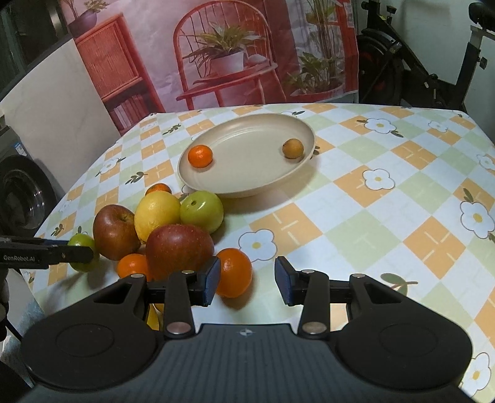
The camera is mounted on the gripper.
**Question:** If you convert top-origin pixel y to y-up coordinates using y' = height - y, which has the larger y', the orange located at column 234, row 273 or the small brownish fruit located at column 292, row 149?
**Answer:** The small brownish fruit

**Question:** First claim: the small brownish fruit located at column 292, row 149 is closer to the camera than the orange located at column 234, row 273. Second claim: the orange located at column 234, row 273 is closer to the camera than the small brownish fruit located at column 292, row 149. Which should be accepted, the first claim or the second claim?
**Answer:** The second claim

